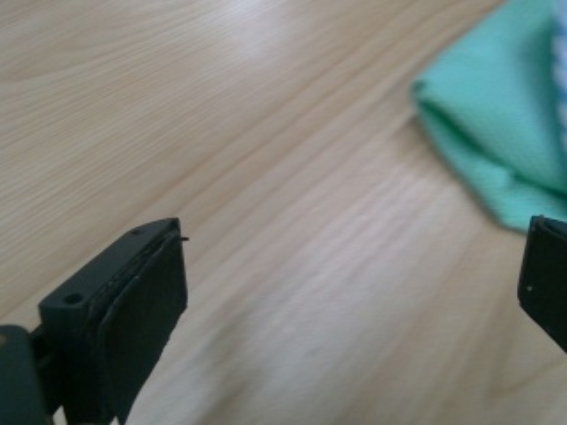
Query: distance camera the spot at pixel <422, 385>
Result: About 4.6 in from the camera.
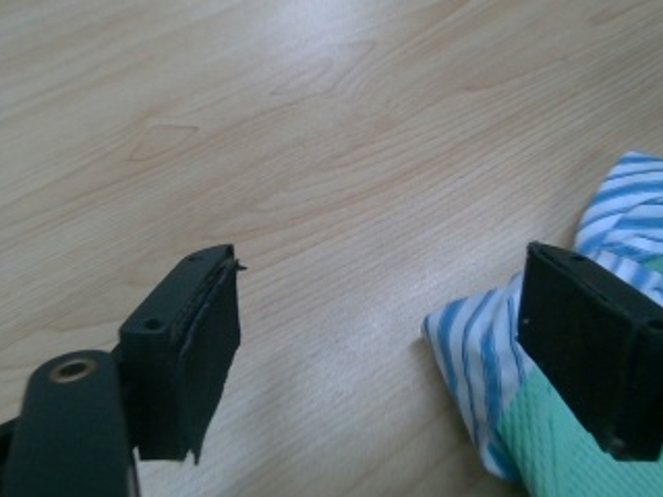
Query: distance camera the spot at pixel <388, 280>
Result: About 6.6 in from the camera.
